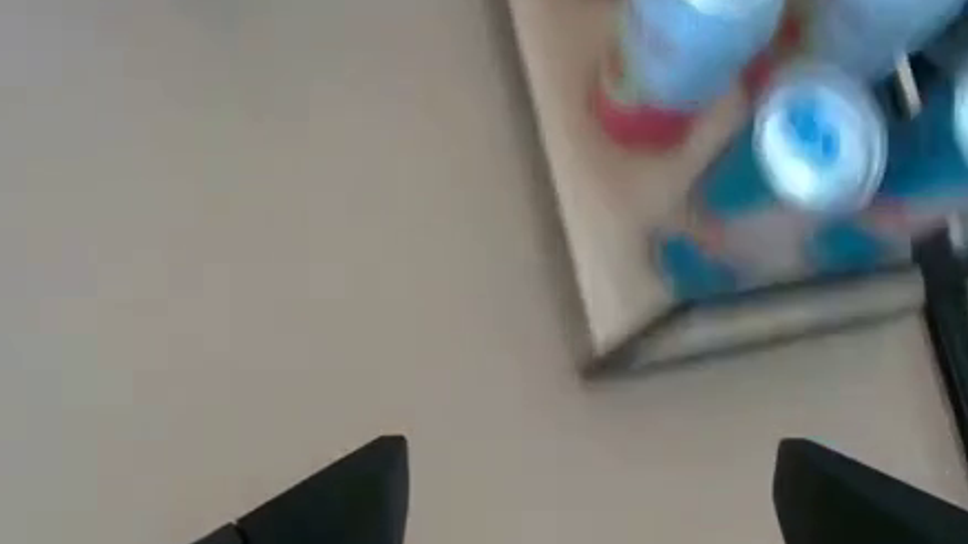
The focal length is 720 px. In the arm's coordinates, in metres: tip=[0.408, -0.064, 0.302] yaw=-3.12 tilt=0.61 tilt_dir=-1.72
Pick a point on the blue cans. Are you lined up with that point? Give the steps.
Blue cans: pixel (920, 133)
Spot straight below the gripper: (486, 505)
Error right in the image ≈ 0.164 m
Error up in the image ≈ 0.145 m
Image right, in the arm's axes = (cos(yaw), sin(yaw)) = (cos(-3.12), sin(-3.12)) = (-1.000, -0.022)
Image up, in the arm's axes = (-sin(yaw), cos(yaw)) = (0.022, -1.000)
Move = error right × image right + error up × image up = 0.164 × (-1.000, -0.022) + 0.145 × (0.022, -1.000) = (-0.161, -0.149) m
Target = tip + move = (0.408, -0.064) + (-0.161, -0.149) = (0.247, -0.213) m
Distance to move = √((-0.161)² + (-0.149)²) = 0.219 m
Lined up (within 0.02 m)? 0.219 ≥ 0.02, so no
